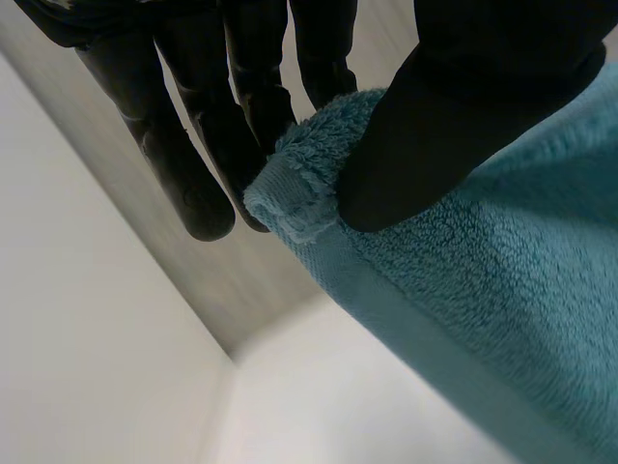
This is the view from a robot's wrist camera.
Which has the larger distance to the camera, point [103, 437] or point [128, 251]?
Answer: point [128, 251]
depth from camera for point [180, 383]
Roughly is fine.
Answer: about 536 mm
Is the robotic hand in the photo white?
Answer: No, it is black.
When you look at this photo, can you tell me which of the two, the point at [77, 339] or point [23, 86], is positioned farther away from the camera that took it?
Answer: point [23, 86]
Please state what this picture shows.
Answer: A black robotic hand is pinching the edge of a blue-green terry cloth in front of a plain, pale background.
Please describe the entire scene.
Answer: A black robotic hand extends from the top of the view, with a teal, looped-pile cloth held at one corner. The cloth extends across the right side of the view. Behind it are plain white and greyish-beige surfaces, with no other distinct objects visible.
